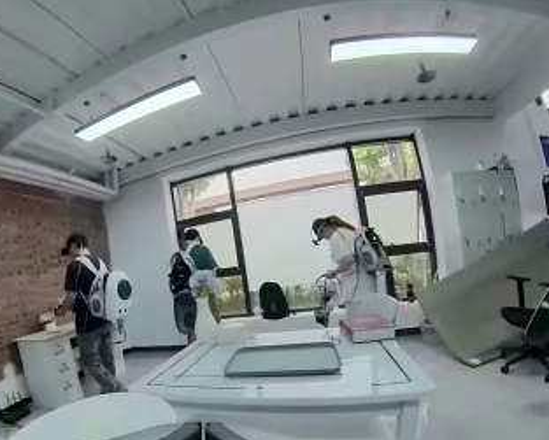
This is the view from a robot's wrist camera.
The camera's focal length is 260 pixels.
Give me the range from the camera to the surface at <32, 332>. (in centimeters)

195.4

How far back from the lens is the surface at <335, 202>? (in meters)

3.819

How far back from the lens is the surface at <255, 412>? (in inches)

21.3

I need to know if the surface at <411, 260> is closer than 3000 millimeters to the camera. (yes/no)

No.

